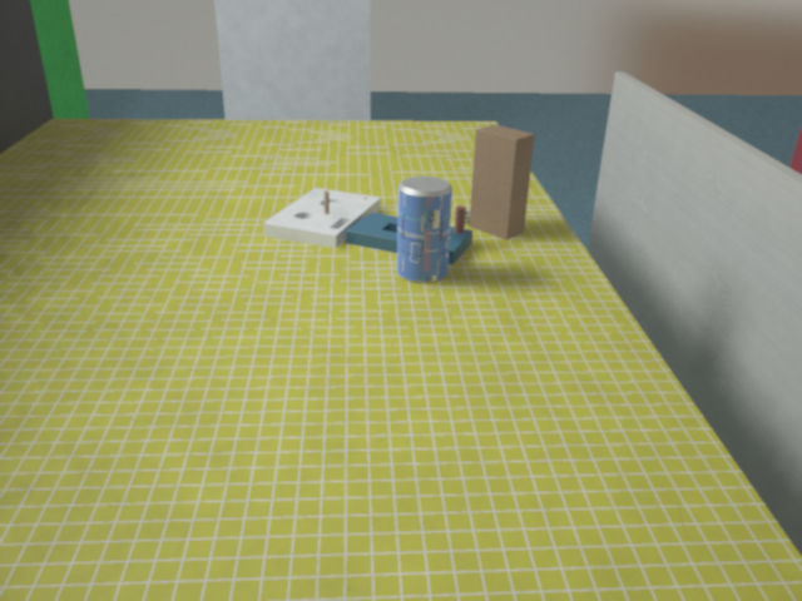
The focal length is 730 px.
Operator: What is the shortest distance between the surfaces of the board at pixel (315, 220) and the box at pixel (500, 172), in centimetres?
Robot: 14.9
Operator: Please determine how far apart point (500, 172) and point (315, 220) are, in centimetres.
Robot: 27.2
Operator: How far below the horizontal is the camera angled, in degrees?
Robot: 28
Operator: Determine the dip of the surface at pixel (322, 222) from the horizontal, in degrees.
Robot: 0
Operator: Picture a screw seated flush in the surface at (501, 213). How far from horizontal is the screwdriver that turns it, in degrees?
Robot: 0
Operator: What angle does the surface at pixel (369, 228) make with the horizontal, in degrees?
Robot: 2
